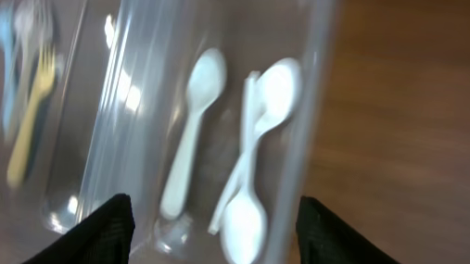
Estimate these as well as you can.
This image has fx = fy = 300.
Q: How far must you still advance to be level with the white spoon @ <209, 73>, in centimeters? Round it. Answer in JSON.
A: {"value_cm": 21}
